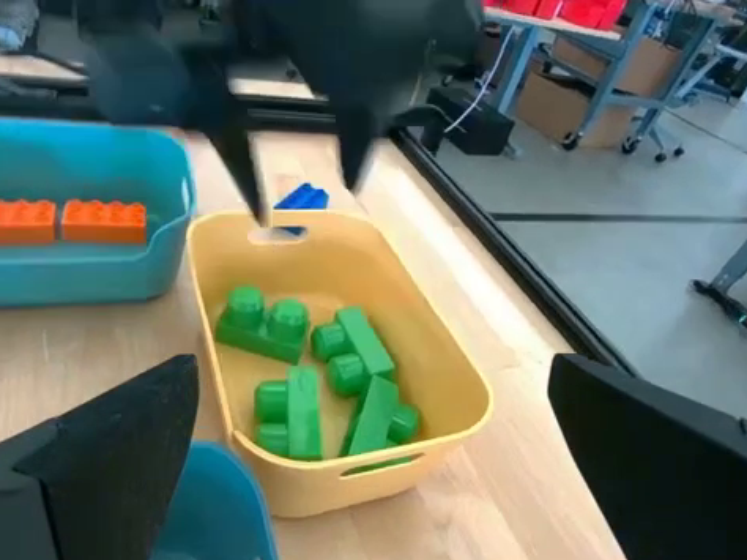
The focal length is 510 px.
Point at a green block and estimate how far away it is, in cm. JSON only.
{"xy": [268, 336], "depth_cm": 34.6}
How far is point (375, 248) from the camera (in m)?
0.37
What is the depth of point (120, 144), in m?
0.41
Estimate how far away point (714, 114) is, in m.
4.68
